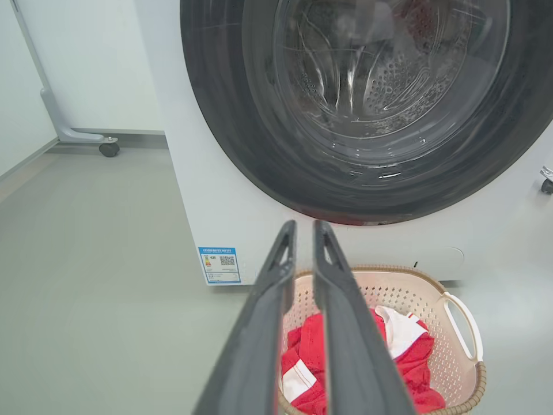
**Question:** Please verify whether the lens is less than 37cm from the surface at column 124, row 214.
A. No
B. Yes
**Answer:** A.

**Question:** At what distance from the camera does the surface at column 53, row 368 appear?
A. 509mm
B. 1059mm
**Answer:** A.

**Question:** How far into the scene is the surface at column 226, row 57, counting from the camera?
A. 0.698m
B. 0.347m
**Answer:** B.

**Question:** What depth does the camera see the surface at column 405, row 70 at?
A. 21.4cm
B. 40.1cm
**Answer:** B.

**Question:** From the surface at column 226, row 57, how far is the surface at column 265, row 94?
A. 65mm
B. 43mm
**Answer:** A.

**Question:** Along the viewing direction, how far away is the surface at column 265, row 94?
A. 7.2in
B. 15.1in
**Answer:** B.

